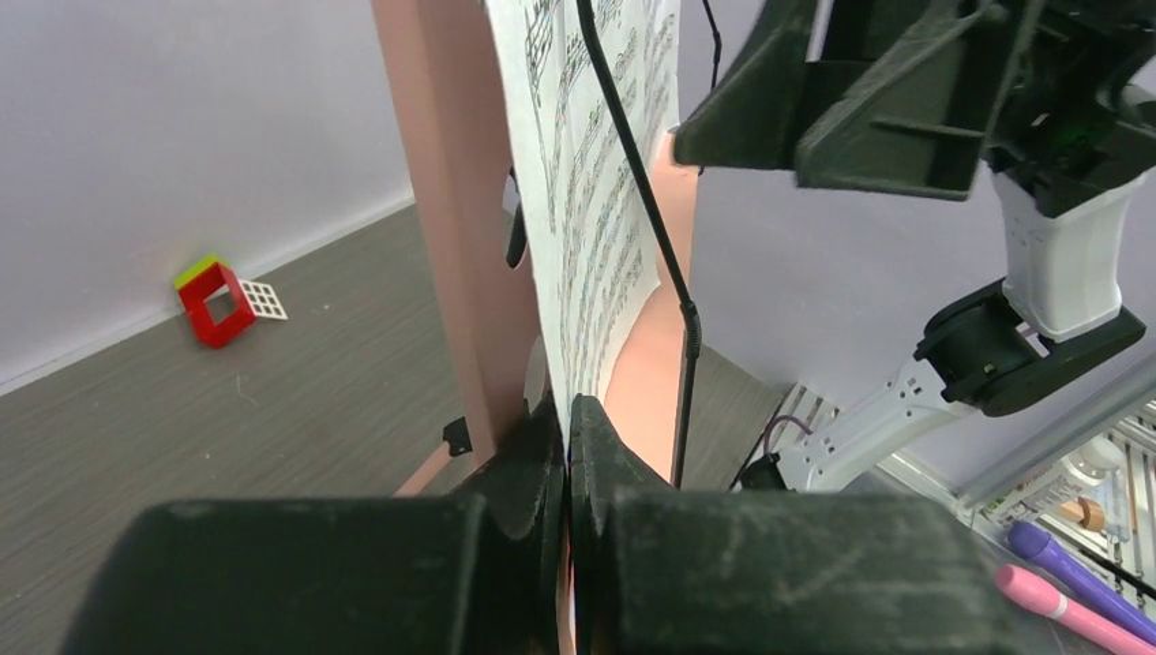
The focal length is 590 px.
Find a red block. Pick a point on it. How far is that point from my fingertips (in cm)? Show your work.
Where the fingertips would meet: pixel (568, 402), depth ≈ 14.9 cm
Red block: pixel (214, 333), depth ≈ 73.3 cm
Ahead = object depth - fingertip depth = 73.3 - 14.9 = 58.4 cm
Right of the fingertips ≈ -45.3 cm
Down from the fingertips ≈ -1.6 cm
Total distance = sqrt(ahead^2 + right^2 + down^2) = sqrt(58.4^2 + (-45.3)^2 + (-1.6)^2) = 73.9 cm
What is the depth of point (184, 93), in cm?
65.1
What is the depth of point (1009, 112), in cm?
28.1
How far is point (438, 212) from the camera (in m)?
0.084
